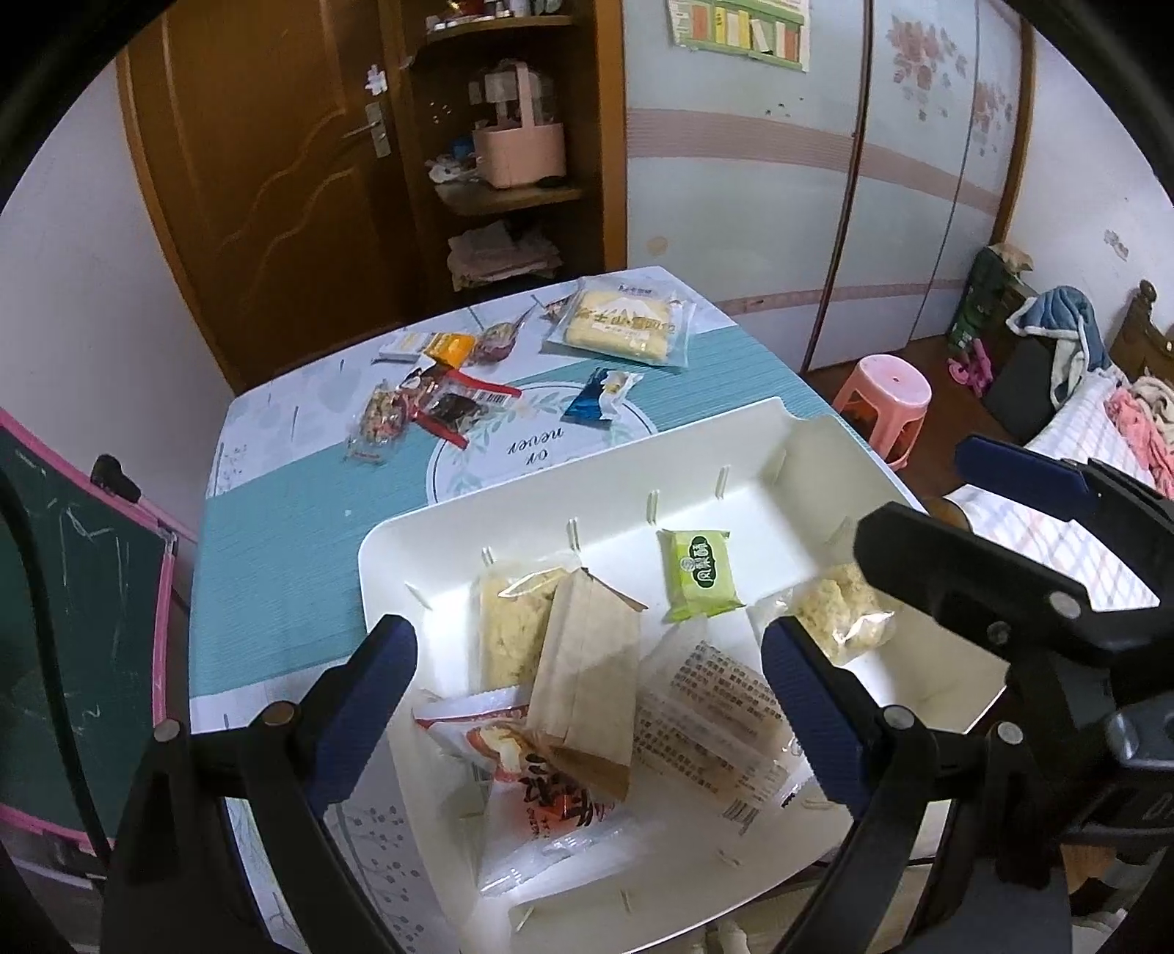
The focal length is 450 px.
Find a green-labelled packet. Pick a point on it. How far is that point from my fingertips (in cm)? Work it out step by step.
Where the fingertips would meet: pixel (582, 615), depth ≈ 13.1 cm
Green-labelled packet: pixel (698, 577), depth ≈ 29.0 cm
Forward = object depth - fingertip depth = 29.0 - 13.1 = 15.9 cm
Right of the fingertips ≈ 7.7 cm
Down from the fingertips ≈ 1.8 cm
Distance = sqrt(forward^2 + right^2 + down^2) = sqrt(15.9^2 + 7.7^2 + 1.8^2) = 17.8 cm
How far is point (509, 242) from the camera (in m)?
1.162
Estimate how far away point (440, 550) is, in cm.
27.3
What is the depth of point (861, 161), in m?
0.850
